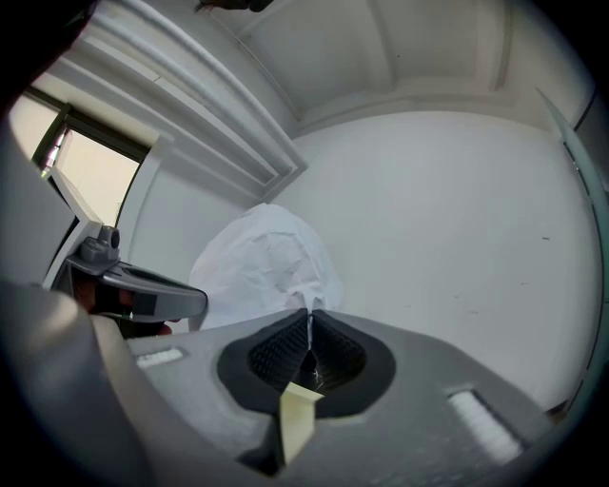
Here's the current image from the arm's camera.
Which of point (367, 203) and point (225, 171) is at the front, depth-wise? point (367, 203)
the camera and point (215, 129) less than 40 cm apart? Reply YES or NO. NO
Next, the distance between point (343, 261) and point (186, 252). around 113.0 cm
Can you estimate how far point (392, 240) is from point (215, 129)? around 156.2 cm
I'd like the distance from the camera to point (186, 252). around 89.5 cm
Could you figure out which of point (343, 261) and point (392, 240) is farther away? point (343, 261)
